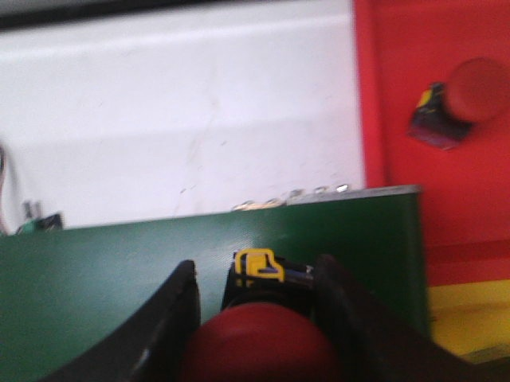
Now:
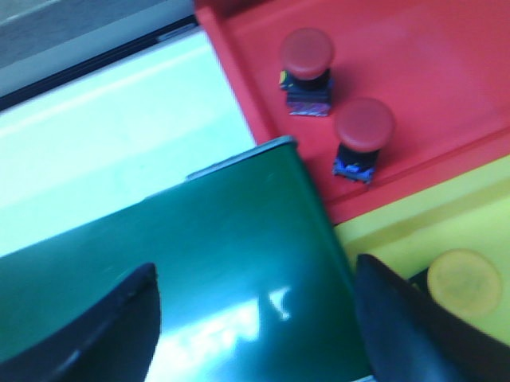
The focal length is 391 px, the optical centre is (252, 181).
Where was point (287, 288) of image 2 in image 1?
hidden
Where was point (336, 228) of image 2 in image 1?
[428, 290]
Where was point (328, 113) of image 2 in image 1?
[450, 149]
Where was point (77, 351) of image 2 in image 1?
on the gripper
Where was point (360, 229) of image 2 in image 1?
[452, 298]
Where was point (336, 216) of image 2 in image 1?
[432, 277]
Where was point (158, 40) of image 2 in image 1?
out of view
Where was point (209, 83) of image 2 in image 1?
[327, 66]
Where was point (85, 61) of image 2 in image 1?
out of view
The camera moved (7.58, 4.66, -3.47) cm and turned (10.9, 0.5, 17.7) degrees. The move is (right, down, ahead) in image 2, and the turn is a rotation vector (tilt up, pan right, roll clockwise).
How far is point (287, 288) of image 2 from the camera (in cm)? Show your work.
Match in image 1: hidden, so can't triangulate
Depth by eye ≈ 23.7 cm
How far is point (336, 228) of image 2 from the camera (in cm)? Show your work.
Match in image 1: (428, 290)
Lens distortion: small
Without the rotation = (428, 290) rotated by (-10.9, -0.5, -17.7) degrees = (472, 310)
Shift in x = 472 − 336 = 136 px
Pixels from centre = 472 − 252 = 220 px
Depth = (focal length × move right − pixels from centre × move ahead) ÷ shift = (391 × 7.58 − 220 × (-3.47)) ÷ 136 = (2963.78 − (-763.4)) ÷ 136 = 3727.18 ÷ 136 = 27.4 cm
